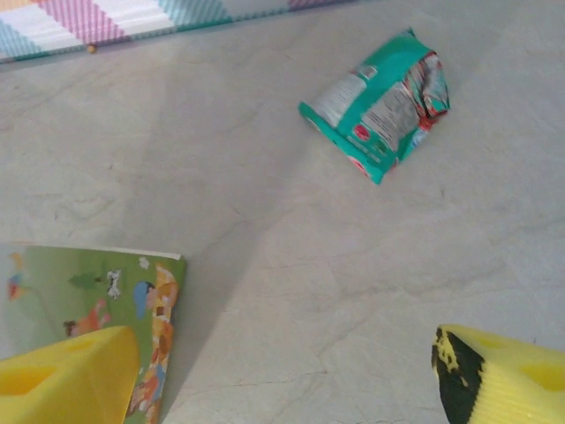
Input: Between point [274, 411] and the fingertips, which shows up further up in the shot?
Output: the fingertips
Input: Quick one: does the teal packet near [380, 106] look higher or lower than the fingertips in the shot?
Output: higher
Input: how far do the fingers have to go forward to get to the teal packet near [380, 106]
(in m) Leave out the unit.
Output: 0.289
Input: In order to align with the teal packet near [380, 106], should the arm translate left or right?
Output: right
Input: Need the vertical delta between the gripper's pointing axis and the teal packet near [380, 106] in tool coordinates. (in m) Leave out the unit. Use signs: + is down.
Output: -0.016
